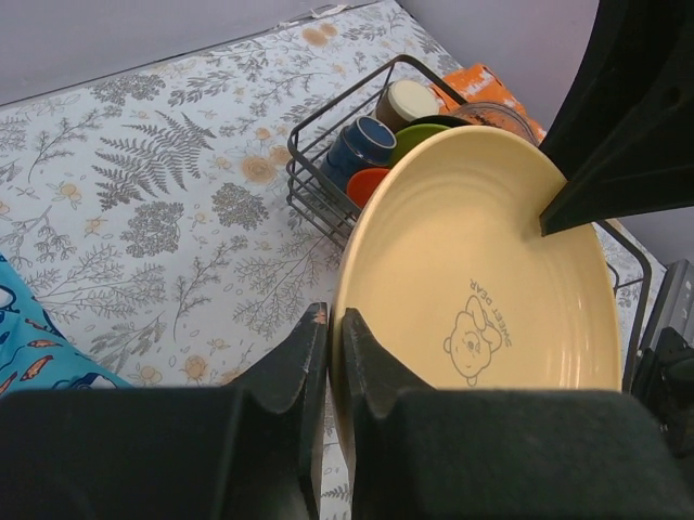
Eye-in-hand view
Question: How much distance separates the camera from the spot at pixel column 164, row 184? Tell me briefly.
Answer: The depth of the spot at pixel column 164, row 184 is 442 millimeters.

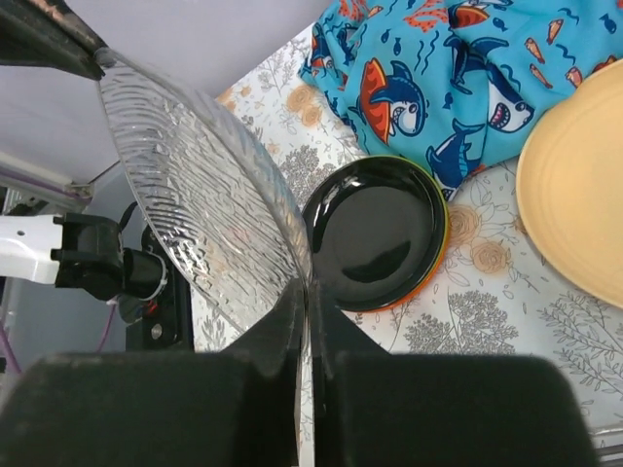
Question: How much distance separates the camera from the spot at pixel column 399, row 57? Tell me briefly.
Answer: The depth of the spot at pixel column 399, row 57 is 348 millimeters.

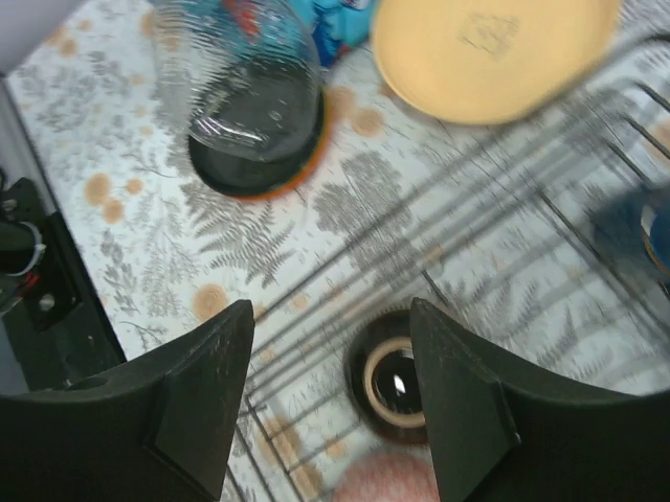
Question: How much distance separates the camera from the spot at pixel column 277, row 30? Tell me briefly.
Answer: The depth of the spot at pixel column 277, row 30 is 397 millimeters.

